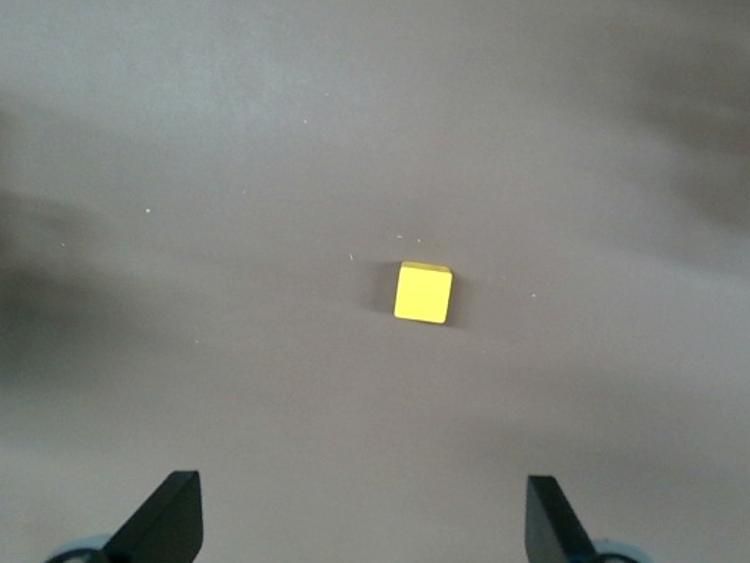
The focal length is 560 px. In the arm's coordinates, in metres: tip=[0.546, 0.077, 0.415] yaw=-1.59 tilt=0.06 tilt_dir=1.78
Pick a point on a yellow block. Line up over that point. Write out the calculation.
Yellow block: pixel (422, 292)
Going straight down, the gripper lands at: (413, 299)
Gap right in the image ~ 0.009 m
Gap up in the image ~ 0.006 m
Image right, in the arm's axes = (cos(yaw), sin(yaw)) = (cos(-1.59), sin(-1.59)) = (-0.019, -1.000)
Image up, in the arm's axes = (-sin(yaw), cos(yaw)) = (1.000, -0.019)
Move = gap right * image right + gap up * image up = 0.009 * (-0.019, -1.000) + 0.006 * (1.000, -0.019) = (0.006, -0.009) m
Target = tip + move = (0.546, 0.077) + (0.006, -0.009) = (0.552, 0.068) m
Length of the move = sqrt(0.006**2 + (-0.009)**2) = 0.011 m
Lined up to begin with (within 0.02 m)? 0.011 < 0.02, so yes
